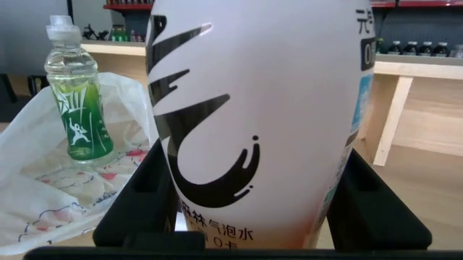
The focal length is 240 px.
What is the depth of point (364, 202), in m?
0.075
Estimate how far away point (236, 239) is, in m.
0.078
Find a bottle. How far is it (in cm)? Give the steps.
Location: (71, 66)
Endpoints: (57, 15), (97, 165)
Size in pixels = sqrt((97 - 57)^2 + (165 - 15)^2) = 155 px
Actual size ≈ 22.2 cm
Depth = focal length * actual size / size in pixels = 240 * 22.2 / 155 = 34.4 cm
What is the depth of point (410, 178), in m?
0.365
